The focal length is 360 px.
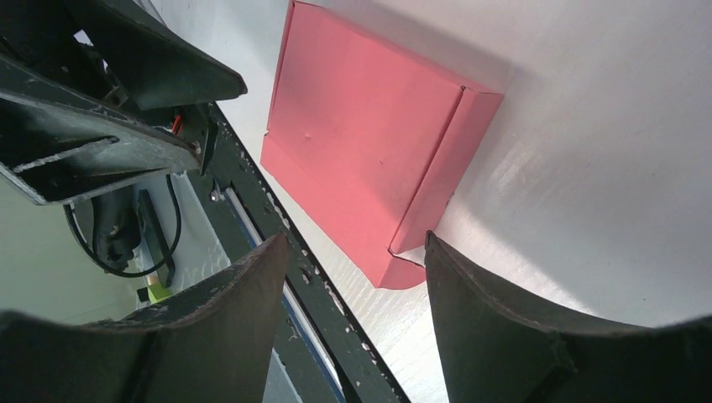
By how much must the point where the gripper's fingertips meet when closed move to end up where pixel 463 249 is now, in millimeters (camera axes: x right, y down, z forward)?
(51, 6, 22)

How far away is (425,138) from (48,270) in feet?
8.089

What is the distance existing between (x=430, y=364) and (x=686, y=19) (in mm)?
180

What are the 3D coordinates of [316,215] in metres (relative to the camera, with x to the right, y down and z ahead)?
(-0.025, 0.008, 0.210)

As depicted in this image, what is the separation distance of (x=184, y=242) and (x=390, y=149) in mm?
426

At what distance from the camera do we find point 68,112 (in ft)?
0.487

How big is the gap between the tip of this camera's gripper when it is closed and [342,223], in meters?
0.045

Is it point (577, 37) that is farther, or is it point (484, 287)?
point (577, 37)

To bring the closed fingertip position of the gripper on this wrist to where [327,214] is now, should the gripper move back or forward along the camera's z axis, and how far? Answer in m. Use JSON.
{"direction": "forward", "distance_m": 0.052}

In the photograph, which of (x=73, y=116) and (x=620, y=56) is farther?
(x=73, y=116)

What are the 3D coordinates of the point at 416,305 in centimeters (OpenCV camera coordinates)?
(3.2, 5.7, 20.0)

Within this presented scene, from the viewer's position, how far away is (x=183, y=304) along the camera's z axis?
7.9 centimetres

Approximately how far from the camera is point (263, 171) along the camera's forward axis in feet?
0.994

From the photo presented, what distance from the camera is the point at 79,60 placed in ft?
0.665

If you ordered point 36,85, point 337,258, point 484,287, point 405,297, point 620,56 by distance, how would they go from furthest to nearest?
point 337,258 → point 405,297 → point 36,85 → point 620,56 → point 484,287

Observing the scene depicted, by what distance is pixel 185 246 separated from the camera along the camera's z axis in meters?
0.493

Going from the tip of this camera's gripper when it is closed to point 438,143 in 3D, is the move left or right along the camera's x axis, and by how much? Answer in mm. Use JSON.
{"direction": "right", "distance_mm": 33}

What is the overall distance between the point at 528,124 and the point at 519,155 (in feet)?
0.041

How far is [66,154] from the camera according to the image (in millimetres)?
162

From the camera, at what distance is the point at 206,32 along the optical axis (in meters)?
0.342

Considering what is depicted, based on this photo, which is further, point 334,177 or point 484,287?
point 334,177

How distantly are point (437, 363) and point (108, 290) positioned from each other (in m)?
2.428

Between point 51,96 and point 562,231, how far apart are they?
0.689 feet

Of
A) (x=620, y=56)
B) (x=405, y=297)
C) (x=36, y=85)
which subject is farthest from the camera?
(x=405, y=297)

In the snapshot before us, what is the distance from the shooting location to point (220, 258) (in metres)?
0.399

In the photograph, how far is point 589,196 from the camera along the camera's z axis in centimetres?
12.9

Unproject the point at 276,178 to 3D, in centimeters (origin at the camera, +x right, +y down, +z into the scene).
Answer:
(-5.3, -1.5, 23.5)
